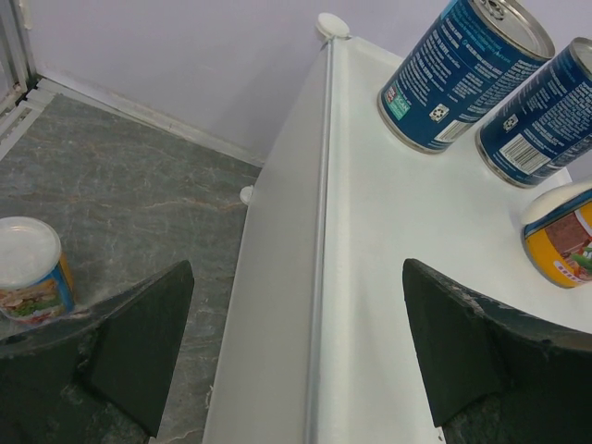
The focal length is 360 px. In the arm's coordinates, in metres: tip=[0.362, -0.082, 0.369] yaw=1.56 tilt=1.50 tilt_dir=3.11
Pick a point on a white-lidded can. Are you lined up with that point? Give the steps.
White-lidded can: at (30, 269)
Spot straight below the gripper: (262, 306)
Error right in the picture ≈ -0.153 m
Error up in the picture ≈ 0.072 m
Picture right, in the arm's axes = (cos(yaw), sin(yaw)) = (cos(1.56), sin(1.56)) = (0.011, 1.000)
Picture up, in the arm's axes = (-sin(yaw), cos(yaw)) = (-1.000, 0.011)
Move = error right * picture right + error up * picture up = -0.153 * (0.011, 1.000) + 0.072 * (-1.000, 0.011) = (-0.074, -0.152) m
Goal = tip + move = (0.362, -0.082) + (-0.074, -0.152) = (0.288, -0.234) m
Distance to move = sqrt((-0.074)^2 + (-0.152)^2) = 0.169 m
Lined up (within 0.02 m)? 0.169 >= 0.02, so no
